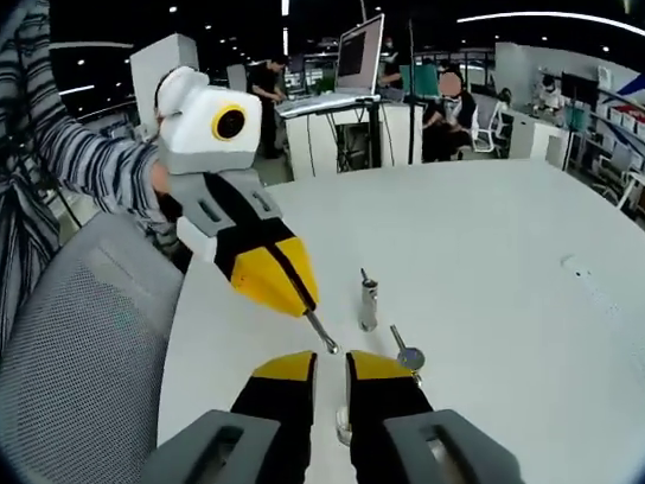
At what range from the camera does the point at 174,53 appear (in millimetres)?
2480

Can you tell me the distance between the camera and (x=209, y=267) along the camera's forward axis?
35.7cm

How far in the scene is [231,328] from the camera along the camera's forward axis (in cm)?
26.3

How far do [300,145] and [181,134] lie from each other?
205.5cm

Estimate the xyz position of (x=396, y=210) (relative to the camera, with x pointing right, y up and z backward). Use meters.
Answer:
(0.133, 0.056, -0.435)

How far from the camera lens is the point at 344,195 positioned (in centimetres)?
50.2

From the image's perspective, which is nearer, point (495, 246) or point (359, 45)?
point (495, 246)

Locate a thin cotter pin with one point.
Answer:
(323, 333)

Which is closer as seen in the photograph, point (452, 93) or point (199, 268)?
point (199, 268)

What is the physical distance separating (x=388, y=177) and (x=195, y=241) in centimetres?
50.1

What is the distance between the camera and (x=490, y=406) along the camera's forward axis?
0.151 m

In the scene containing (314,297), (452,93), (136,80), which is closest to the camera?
(314,297)

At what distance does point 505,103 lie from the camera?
2.851 meters

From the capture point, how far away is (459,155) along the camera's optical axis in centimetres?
212.5

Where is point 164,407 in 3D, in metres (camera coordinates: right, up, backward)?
(-0.161, -0.171, -0.177)

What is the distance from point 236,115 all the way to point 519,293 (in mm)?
366

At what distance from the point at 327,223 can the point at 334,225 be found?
0.015 m

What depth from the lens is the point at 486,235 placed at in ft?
1.150
